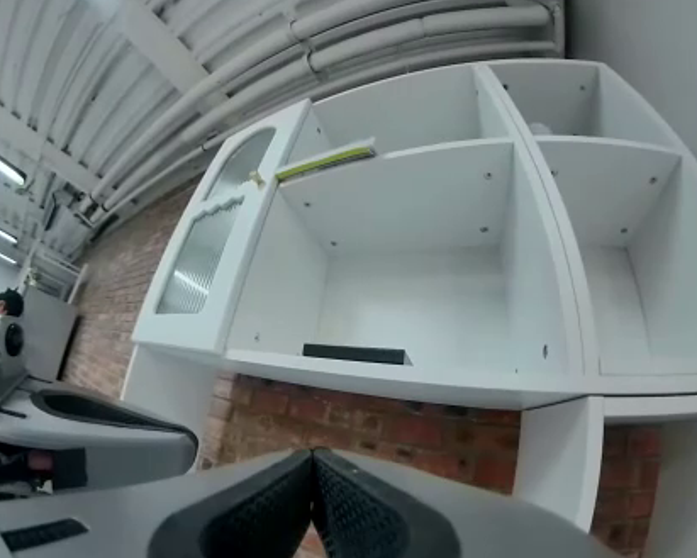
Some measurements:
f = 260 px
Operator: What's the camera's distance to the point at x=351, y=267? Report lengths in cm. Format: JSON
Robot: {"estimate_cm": 60.8}
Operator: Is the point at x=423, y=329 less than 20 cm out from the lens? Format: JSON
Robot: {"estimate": false}
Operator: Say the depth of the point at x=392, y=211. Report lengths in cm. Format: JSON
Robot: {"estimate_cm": 47.7}
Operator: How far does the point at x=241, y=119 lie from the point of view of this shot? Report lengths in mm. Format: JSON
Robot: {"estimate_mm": 1261}
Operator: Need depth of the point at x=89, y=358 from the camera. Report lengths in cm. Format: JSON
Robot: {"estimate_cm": 116.7}
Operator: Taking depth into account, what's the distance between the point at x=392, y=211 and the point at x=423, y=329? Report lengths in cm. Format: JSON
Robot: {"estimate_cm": 23.0}
